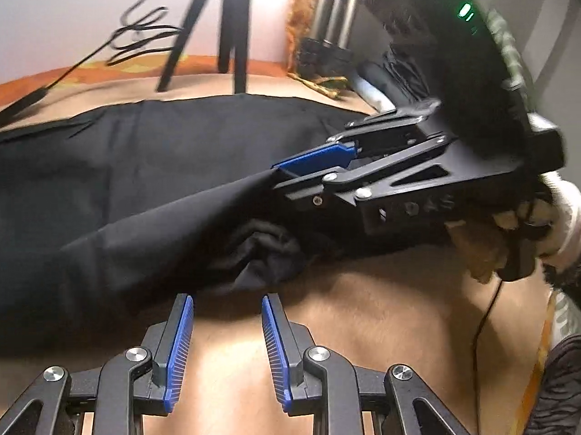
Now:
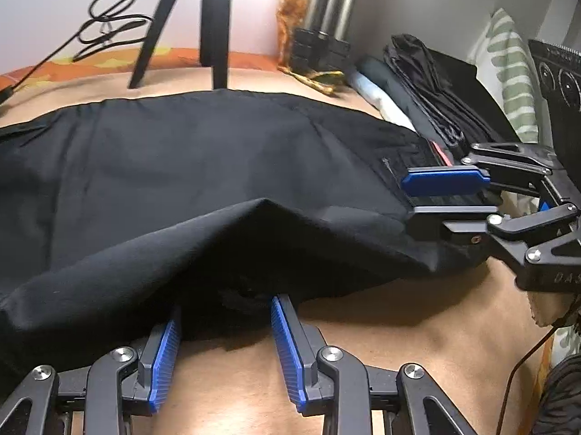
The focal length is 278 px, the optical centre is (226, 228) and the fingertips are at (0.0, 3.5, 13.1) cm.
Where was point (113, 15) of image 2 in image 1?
[145, 25]
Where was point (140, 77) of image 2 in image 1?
[167, 81]
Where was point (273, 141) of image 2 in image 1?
[290, 137]
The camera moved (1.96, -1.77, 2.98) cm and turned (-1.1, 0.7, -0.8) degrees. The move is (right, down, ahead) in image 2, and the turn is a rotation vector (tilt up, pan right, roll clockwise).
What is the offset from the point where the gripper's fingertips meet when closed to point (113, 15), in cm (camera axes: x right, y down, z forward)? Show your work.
Match in image 1: (145, 25)
Lens distortion: too large to triangulate
Estimated depth ≈ 16.9 cm
Right of the camera ≈ -9.6 cm
Down from the camera ≈ -18.0 cm
Offset = (right, down, depth) - fingertips = (-9.6, -18.0, 16.9) - (0.0, 3.5, 13.1) = (-9.6, -21.5, 3.8) cm
Would closing now pinch that exact spot? no
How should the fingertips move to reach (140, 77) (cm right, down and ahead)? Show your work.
Match in image 1: (167, 81)
Lens distortion: too large to triangulate
Estimated depth ≈ 22.8 cm
Right of the camera ≈ -8.2 cm
Down from the camera ≈ -14.4 cm
Offset = (right, down, depth) - fingertips = (-8.2, -14.4, 22.8) - (0.0, 3.5, 13.1) = (-8.2, -17.9, 9.7) cm
Would closing now pinch that exact spot? no
